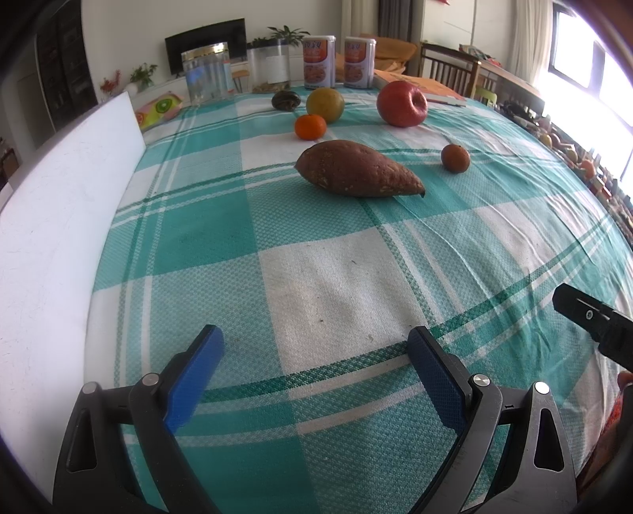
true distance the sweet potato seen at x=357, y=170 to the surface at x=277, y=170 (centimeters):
8.0
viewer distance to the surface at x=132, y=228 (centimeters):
16.4
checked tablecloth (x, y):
x=336, y=284
